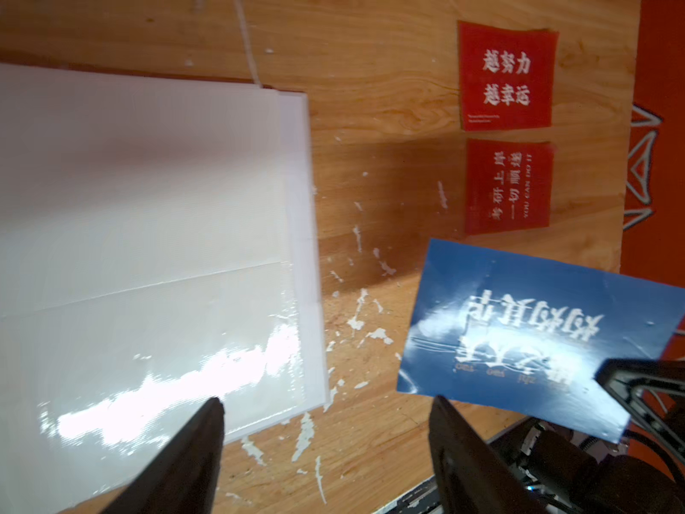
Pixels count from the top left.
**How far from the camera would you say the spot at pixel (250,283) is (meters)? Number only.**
0.212

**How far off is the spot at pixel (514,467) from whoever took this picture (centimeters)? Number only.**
42.4

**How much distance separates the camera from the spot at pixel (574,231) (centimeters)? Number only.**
42.8

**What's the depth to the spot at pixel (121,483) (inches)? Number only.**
7.4

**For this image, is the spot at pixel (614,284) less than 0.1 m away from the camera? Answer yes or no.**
no

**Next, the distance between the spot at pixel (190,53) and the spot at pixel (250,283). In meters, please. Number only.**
0.148

